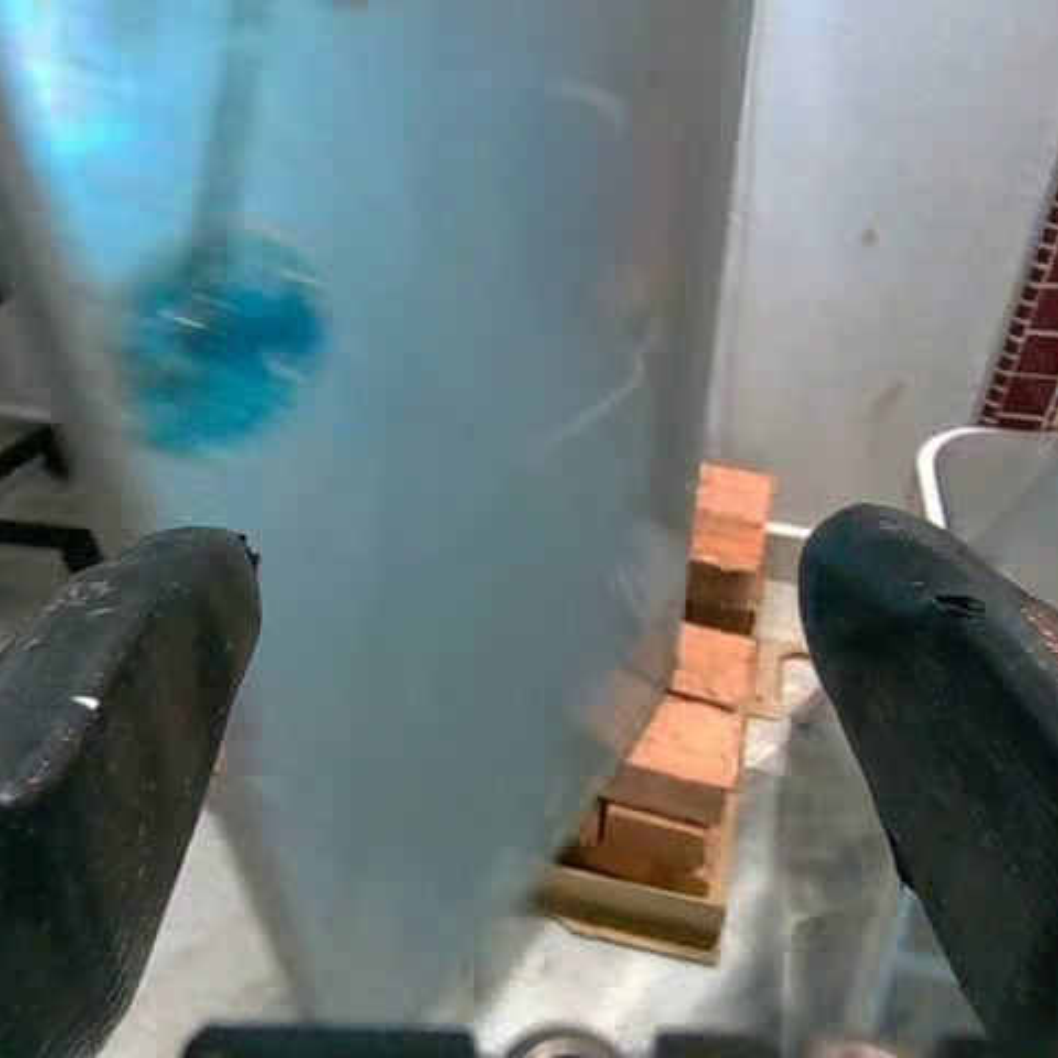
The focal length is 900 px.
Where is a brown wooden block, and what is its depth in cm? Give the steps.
Pixel: (662, 838)
Edges: (604, 826), (704, 852)
Apparent span = sqrt((704 - 604)^2 + (852 - 826)^2) = 103 px
Physical span ≈ 9.3 cm
Depth = focal length * physical span / apparent span = 900 * 9.3 / 103 = 81.3 cm
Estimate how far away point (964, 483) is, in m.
0.700
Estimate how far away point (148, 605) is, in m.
0.074
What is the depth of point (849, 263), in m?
0.957
